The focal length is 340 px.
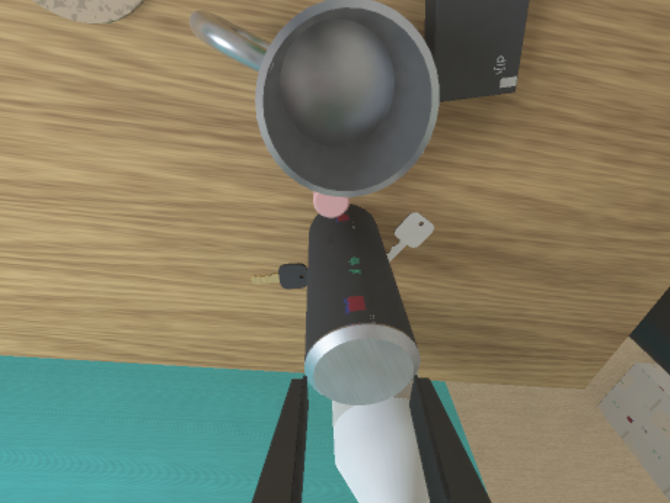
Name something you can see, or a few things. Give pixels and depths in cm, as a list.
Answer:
- mug [337,92]: 21.2 cm
- box [477,34]: 18.4 cm
- key [411,234]: 26.7 cm
- can [354,314]: 14.8 cm
- bottle [383,464]: 18.2 cm

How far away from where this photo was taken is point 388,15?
0.13m

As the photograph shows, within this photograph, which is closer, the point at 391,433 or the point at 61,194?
the point at 391,433

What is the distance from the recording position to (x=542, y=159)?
24.4 centimetres

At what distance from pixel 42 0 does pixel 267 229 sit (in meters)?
0.17

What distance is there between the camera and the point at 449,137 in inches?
9.18

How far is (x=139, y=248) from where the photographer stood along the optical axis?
0.871 feet

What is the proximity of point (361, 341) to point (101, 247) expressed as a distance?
0.23 meters

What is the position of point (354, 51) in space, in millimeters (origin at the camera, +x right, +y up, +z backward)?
(11, 115, -201)

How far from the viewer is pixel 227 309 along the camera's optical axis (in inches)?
11.85

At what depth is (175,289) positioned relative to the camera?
0.29 meters

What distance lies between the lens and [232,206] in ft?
0.82

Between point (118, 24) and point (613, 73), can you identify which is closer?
point (118, 24)

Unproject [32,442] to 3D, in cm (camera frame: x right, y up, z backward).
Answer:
(-46.2, -29.2, -52.2)

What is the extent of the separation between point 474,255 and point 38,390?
74.0 cm

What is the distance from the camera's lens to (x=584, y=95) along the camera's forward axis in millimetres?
223

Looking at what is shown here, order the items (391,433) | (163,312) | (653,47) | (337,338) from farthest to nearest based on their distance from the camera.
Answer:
(163,312), (653,47), (391,433), (337,338)

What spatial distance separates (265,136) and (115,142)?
0.14m
